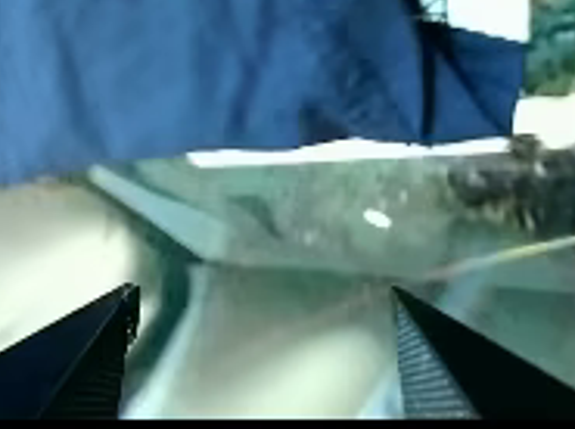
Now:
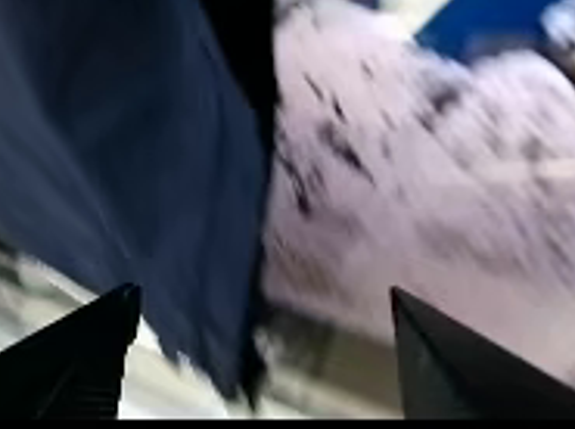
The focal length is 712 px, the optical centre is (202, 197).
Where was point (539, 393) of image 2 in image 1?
on the gripper
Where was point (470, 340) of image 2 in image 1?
on the gripper
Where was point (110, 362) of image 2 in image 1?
on the gripper
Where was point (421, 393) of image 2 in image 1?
on the gripper
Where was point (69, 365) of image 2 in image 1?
on the gripper
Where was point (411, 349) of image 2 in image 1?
on the gripper
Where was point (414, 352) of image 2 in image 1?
on the gripper
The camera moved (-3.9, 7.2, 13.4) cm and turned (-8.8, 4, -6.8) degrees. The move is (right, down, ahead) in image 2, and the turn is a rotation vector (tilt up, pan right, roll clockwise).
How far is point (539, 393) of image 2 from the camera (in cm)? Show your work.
In image 1: it moves with the camera, so can't triangulate
Depth: about 11.1 cm
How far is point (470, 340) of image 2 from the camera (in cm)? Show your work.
In image 1: it moves with the camera, so can't triangulate
Depth: about 13.3 cm
